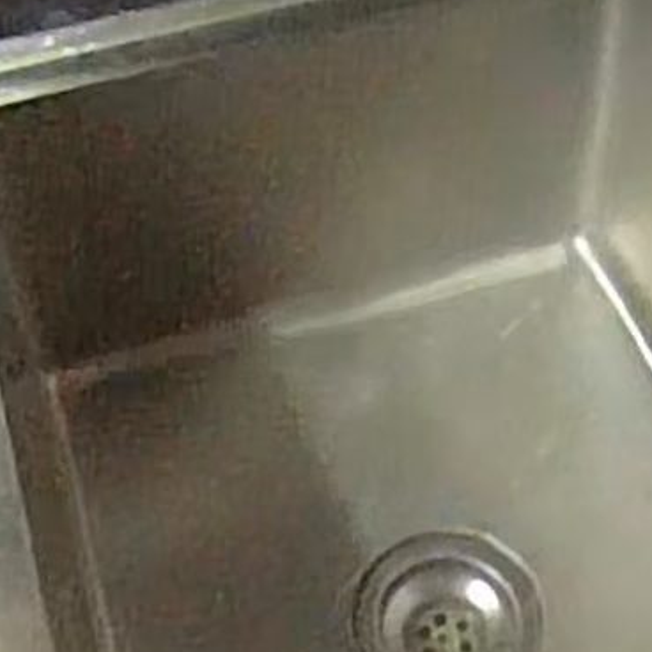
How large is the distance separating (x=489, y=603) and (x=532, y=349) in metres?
0.179

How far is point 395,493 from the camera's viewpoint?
2.926 ft

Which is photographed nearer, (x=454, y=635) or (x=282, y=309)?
(x=454, y=635)

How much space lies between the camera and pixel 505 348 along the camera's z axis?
89.8 centimetres

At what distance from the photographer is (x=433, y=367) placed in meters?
0.901

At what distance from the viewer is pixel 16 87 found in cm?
72.9

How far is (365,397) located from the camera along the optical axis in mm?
901

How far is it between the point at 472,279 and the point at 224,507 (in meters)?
0.236

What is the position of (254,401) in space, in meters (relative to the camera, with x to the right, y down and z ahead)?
(-0.049, 0.052, 0.911)

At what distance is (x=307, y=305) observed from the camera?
0.937 metres

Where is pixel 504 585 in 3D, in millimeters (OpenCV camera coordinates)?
(109, 158, 805)

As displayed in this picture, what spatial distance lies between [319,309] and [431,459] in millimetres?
135

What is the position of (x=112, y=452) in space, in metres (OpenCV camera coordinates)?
(-0.146, 0.087, 0.911)

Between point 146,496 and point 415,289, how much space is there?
23.7 cm

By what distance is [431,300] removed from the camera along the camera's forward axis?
3.057 feet

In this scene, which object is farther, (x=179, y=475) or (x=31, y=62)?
(x=179, y=475)

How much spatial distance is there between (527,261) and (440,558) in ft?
0.771

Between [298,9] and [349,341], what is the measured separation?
238mm

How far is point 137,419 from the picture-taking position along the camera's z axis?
0.915m

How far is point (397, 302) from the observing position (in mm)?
934

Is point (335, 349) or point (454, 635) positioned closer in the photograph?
point (454, 635)
